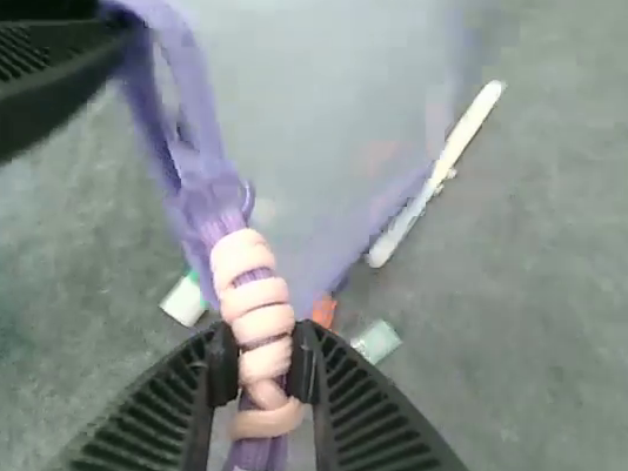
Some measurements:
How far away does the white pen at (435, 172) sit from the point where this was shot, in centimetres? 34.1 centimetres or so.
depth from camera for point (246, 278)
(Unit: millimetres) Close to 132 millimetres.
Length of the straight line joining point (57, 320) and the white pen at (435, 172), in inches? Estimated: 9.5 inches.
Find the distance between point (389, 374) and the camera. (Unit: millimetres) Maybe 313 millimetres.
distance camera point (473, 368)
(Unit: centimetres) It's 32.2 centimetres away.
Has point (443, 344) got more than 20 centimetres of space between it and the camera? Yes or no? yes
